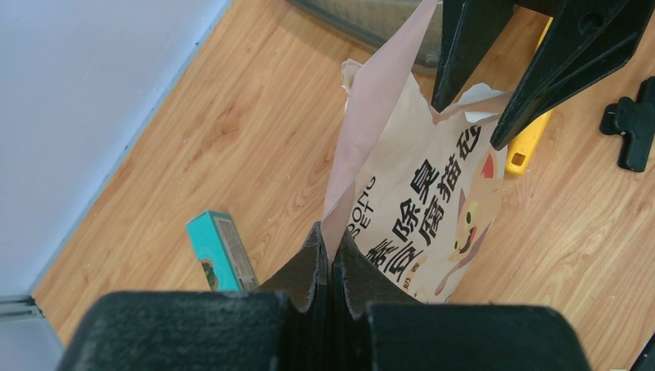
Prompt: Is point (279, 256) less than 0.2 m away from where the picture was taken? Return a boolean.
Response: False

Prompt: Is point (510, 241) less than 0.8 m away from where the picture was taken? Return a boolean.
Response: True

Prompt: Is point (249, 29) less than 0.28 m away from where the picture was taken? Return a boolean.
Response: False

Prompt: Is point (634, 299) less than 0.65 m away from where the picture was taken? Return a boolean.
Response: True

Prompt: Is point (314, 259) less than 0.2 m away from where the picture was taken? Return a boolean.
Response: True

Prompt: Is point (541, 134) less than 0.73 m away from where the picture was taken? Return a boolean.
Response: True

